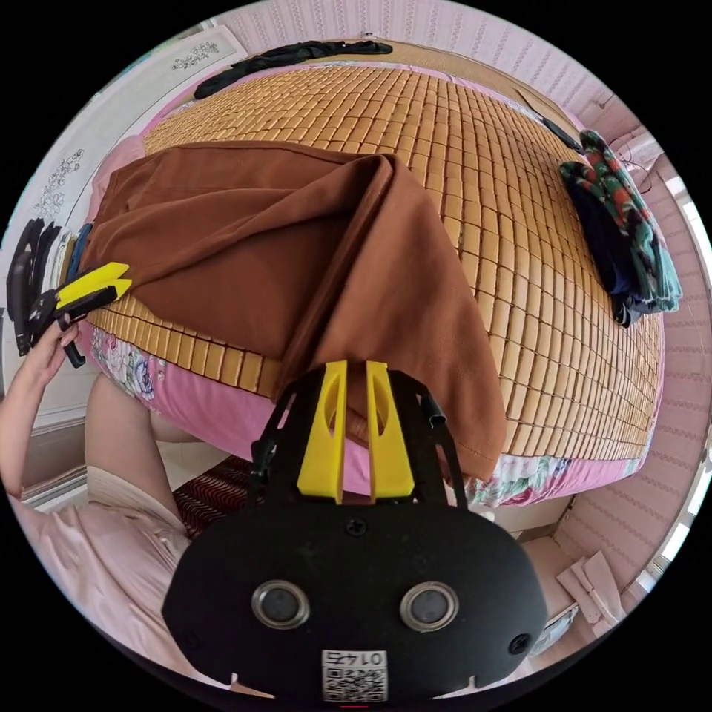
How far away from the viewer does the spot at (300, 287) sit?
6.7 inches
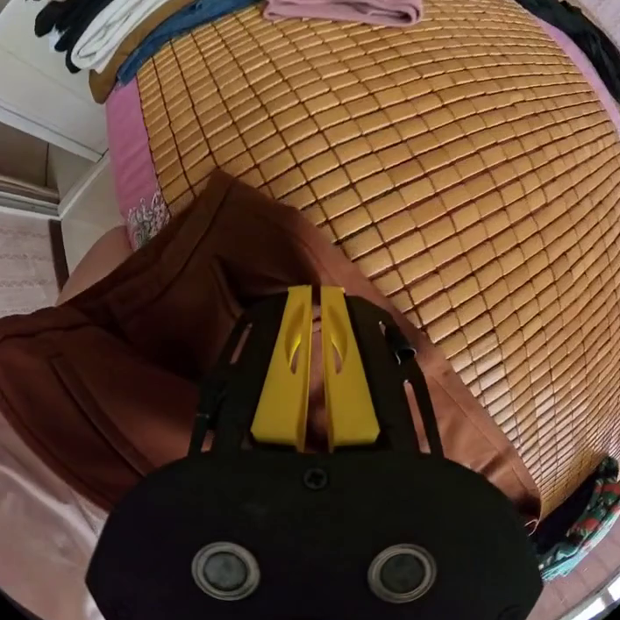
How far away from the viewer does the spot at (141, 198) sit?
10.3 inches
